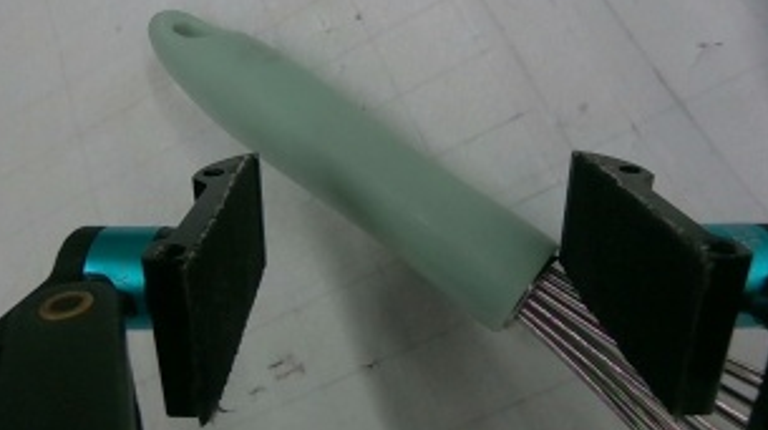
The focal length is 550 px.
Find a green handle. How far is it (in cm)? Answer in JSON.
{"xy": [462, 240], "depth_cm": 10.4}
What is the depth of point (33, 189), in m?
0.17
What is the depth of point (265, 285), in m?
0.14
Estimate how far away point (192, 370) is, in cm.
6.9
